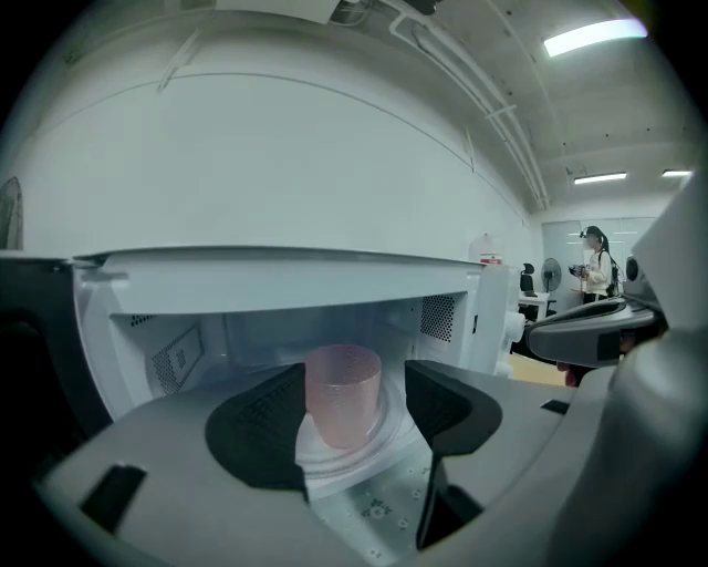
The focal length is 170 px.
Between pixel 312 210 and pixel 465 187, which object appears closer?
pixel 312 210

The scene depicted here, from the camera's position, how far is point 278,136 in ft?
1.907

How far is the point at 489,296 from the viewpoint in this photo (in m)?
0.166

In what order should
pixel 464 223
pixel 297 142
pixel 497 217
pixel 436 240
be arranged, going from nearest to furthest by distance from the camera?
pixel 297 142 < pixel 436 240 < pixel 464 223 < pixel 497 217

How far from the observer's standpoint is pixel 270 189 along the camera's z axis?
0.601 meters

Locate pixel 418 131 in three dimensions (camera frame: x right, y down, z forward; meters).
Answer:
(0.490, -1.166, 0.981)

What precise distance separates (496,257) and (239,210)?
1.685m

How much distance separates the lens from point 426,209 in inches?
39.77

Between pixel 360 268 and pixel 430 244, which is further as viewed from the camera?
pixel 430 244

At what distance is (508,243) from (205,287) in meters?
2.973

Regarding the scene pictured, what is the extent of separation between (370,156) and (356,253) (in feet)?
3.248

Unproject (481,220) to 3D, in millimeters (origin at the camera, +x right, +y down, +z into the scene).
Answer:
(1295, -629, 1416)

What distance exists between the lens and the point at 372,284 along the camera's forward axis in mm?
101

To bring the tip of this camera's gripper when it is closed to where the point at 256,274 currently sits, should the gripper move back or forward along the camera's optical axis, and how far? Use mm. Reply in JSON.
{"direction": "back", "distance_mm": 39}

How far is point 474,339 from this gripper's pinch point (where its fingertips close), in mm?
156

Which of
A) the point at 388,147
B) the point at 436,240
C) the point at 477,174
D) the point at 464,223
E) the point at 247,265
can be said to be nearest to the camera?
the point at 247,265

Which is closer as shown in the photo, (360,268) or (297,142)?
(360,268)

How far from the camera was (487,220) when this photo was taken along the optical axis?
4.885ft

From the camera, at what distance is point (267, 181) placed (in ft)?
1.936

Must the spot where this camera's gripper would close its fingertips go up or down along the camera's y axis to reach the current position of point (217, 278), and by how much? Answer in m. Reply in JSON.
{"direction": "up", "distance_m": 0.055}

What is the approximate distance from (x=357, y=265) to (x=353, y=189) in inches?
32.02

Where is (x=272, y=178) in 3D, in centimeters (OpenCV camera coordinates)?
(-34.9, -43.8, 59.9)

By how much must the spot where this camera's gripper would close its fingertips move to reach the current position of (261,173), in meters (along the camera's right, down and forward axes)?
(-0.400, -0.511, 0.465)

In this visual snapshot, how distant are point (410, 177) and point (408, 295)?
111.7 cm

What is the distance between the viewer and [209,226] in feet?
1.657

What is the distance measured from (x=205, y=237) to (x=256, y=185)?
29.0 cm

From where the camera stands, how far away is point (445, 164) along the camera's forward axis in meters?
1.120
